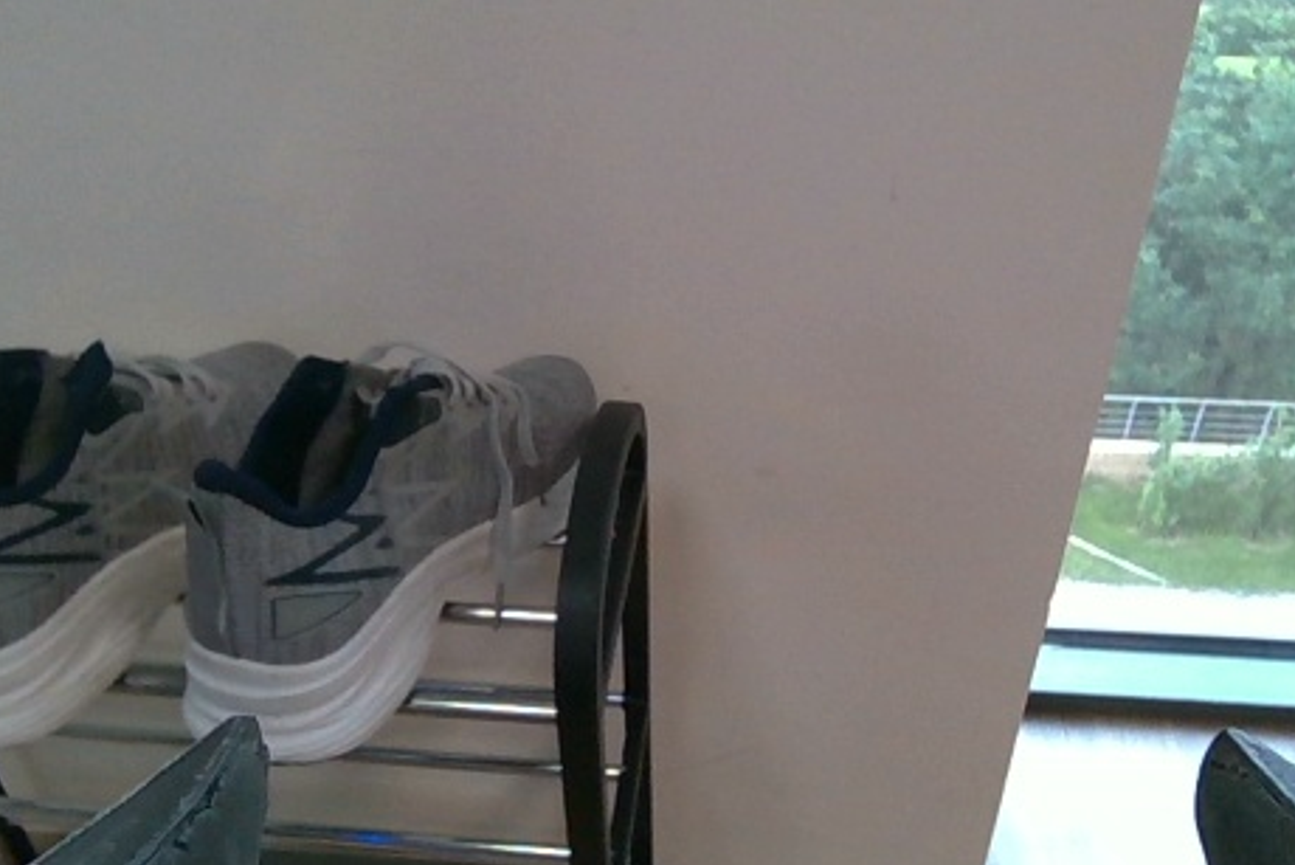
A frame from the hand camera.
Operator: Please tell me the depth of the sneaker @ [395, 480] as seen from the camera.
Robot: 16.5 in or so.
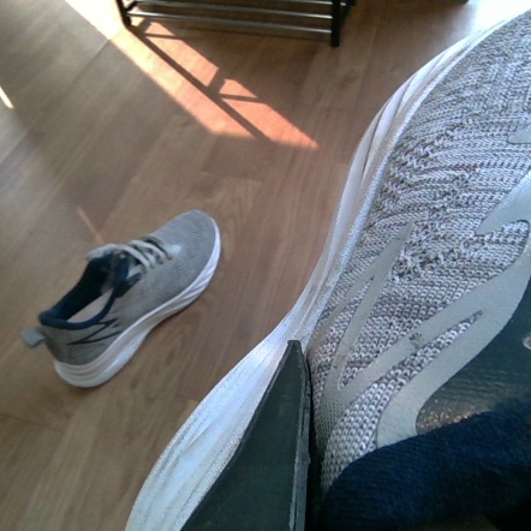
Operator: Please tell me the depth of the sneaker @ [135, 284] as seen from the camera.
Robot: 21.2 in or so.
